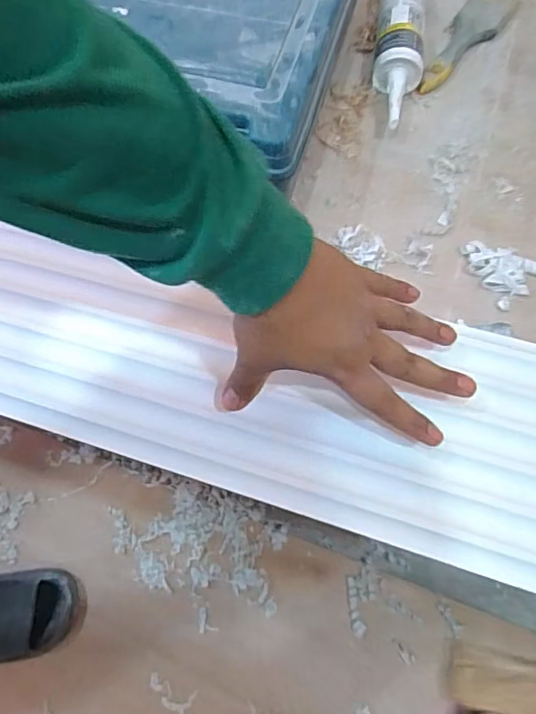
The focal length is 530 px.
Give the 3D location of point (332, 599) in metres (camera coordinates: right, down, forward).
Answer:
(0.094, 0.367, 0.880)

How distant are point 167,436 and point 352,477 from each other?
138 mm

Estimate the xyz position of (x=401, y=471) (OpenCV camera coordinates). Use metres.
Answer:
(0.092, 0.079, 0.399)

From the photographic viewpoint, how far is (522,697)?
0.321 m

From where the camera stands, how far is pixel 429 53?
1.826ft

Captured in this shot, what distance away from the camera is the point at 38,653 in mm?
833

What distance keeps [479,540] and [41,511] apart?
0.749 m

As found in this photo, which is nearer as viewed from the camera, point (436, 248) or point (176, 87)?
point (176, 87)

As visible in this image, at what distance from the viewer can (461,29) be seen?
57.3 centimetres

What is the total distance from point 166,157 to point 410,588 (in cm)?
83.1

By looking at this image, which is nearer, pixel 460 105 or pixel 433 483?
pixel 433 483

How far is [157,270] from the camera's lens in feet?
0.923

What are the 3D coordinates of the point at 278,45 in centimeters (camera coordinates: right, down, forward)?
(0.9, -25.8, 41.7)

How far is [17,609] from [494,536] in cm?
73.5

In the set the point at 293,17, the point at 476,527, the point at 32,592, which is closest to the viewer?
the point at 476,527

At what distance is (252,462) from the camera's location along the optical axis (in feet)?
1.309

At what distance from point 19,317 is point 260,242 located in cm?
26.9

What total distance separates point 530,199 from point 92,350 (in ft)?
1.383

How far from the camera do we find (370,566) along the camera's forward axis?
897mm

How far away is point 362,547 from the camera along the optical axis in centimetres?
90.9

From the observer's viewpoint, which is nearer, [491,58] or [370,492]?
[370,492]

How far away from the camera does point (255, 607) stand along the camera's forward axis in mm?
878

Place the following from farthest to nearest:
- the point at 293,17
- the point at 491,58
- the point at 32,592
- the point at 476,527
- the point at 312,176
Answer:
the point at 32,592 > the point at 491,58 > the point at 312,176 > the point at 293,17 > the point at 476,527
